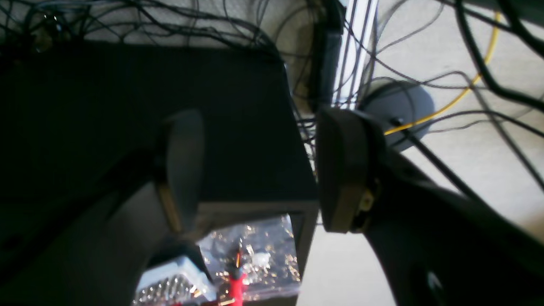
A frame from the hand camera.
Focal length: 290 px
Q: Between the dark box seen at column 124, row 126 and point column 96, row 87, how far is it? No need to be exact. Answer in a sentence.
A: The dark box seen at column 124, row 126 lies at a distance from point column 96, row 87 of about 0.14 m.
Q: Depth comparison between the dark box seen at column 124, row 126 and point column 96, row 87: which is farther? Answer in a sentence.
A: Between point column 96, row 87 and the dark box seen at column 124, row 126, the one that lies farther from the camera is point column 96, row 87.
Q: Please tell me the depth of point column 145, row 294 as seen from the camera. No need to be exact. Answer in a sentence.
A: Along the camera's viewing axis, point column 145, row 294 is 0.33 m out.
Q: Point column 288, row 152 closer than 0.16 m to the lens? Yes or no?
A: no
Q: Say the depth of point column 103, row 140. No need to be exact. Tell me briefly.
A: Point column 103, row 140 sits 0.33 m from the camera.
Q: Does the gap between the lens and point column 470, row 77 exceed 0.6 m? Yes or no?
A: yes
